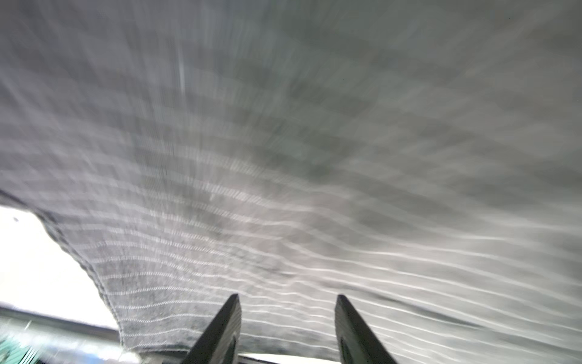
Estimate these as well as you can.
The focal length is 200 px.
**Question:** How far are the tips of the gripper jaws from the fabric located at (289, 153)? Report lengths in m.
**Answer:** Around 0.066 m

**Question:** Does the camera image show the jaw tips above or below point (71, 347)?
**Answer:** Above

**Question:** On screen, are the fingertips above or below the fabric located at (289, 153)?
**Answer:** Below

